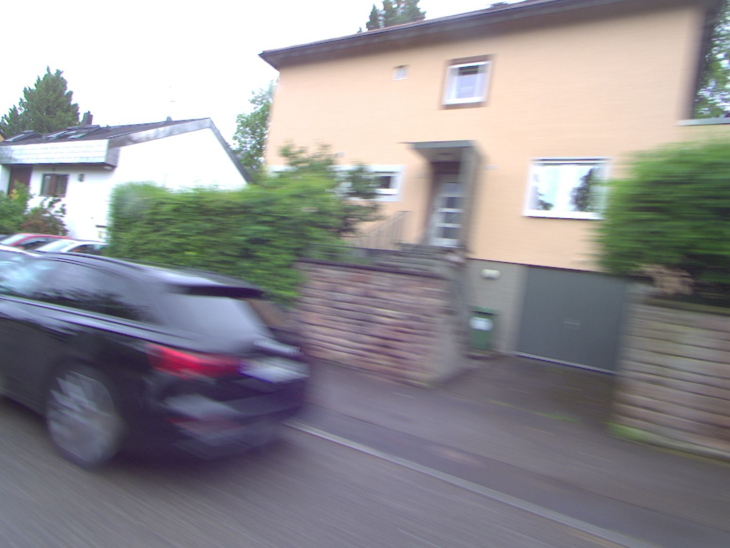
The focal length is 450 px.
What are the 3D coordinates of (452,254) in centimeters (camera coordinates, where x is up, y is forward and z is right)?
(46, 1097, 211)

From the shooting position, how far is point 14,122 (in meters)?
54.5

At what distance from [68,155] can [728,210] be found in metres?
26.0

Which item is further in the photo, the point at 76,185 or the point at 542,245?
the point at 76,185

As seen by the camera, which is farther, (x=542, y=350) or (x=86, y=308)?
(x=542, y=350)

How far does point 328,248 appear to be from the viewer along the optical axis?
28.8 ft

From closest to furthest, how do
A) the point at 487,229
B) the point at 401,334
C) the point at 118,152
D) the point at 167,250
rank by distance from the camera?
the point at 401,334 → the point at 167,250 → the point at 487,229 → the point at 118,152

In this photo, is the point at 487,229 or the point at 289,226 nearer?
the point at 289,226

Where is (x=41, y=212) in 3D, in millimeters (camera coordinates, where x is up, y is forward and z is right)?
(3067, 22958, -16775)

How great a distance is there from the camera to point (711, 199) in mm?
5979

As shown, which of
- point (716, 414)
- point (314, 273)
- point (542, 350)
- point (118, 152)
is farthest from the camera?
point (118, 152)

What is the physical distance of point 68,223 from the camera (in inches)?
898

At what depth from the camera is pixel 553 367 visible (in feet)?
33.9

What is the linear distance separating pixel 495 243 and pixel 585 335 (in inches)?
118

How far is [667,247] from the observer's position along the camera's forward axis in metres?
5.50

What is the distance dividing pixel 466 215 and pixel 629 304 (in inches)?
162

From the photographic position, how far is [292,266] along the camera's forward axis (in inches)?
347

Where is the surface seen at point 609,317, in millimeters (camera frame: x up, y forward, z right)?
(-959, 10402, 5564)

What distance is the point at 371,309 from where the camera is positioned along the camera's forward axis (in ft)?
25.0

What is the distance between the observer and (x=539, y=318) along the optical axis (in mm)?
11069

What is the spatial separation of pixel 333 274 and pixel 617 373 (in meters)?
6.94

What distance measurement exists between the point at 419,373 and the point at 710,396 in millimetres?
3614

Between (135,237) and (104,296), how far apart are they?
7.79 metres
